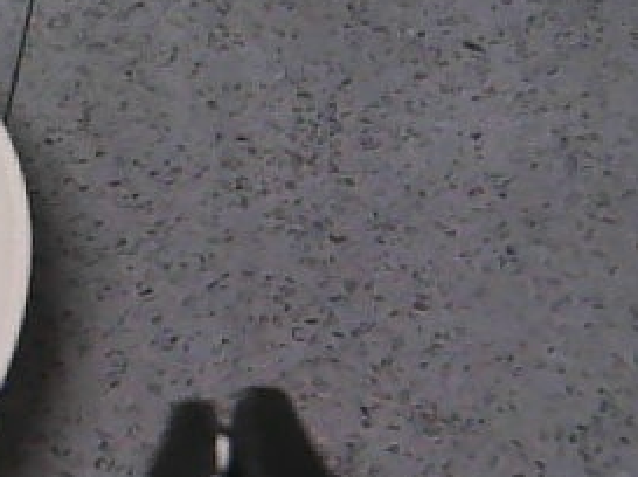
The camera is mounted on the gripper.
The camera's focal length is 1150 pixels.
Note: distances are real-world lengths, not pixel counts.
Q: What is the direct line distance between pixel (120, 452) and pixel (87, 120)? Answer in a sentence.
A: In the real scene, pixel (120, 452) and pixel (87, 120) are separated by 0.096 m, point to point.
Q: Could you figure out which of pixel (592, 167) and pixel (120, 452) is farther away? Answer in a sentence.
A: Ranking pixel (592, 167) and pixel (120, 452) by depth, the farther comes out as pixel (592, 167).
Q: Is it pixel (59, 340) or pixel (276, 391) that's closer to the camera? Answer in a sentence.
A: When pixel (59, 340) and pixel (276, 391) are compared by distance to the camera, the closer is pixel (276, 391).
